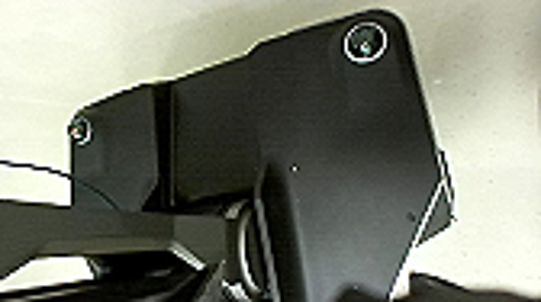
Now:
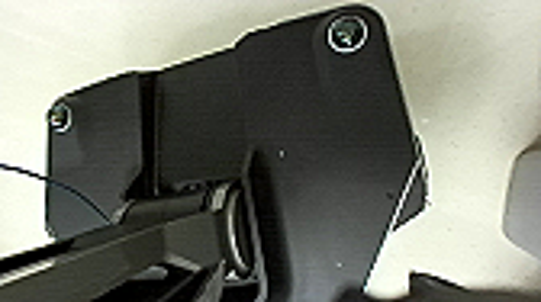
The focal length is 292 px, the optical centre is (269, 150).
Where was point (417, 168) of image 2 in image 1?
[440, 190]
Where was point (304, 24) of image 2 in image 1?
[319, 32]
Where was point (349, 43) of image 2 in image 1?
[367, 52]
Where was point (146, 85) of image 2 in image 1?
[162, 95]
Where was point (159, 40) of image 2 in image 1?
[175, 45]
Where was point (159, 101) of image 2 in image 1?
[174, 112]
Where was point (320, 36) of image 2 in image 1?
[336, 46]
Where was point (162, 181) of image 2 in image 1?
[178, 194]
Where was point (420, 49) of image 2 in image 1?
[446, 48]
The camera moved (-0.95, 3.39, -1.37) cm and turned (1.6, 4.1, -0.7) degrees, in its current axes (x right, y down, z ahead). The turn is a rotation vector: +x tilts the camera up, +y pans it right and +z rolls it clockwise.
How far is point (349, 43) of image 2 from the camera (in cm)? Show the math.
Same point in image 1: (367, 52)
Lens distortion: small
Without the rotation = (367, 52) rotated by (-1.6, -4.1, 0.7) degrees = (345, 64)
Parallax in y = 64 − 43 = 21 px
Pixels from centre = 64 − 150 = -86 px
Depth = (focal length × move down − pixels from centre × move ahead) / parallax = (292 × 3.39 − (-86) × (-1.37)) / 21 = (989.88 − 117.82) / 21 = 872.06 / 21 = 41.5 cm
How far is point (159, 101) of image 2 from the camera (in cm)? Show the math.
Same point in image 1: (174, 112)
Lens distortion: small
Without the rotation = (174, 112) rotated by (-1.6, -4.1, 0.7) degrees = (151, 118)
Parallax in y = 118 − 101 = 17 px
Pixels from centre = 118 − 150 = -32 px
Depth = (focal length × move down − pixels from centre × move ahead) / parallax = (292 × 3.39 − (-32) × (-1.37)) / 17 = (989.88 − 43.84) / 17 = 946.04 / 17 = 55.6 cm
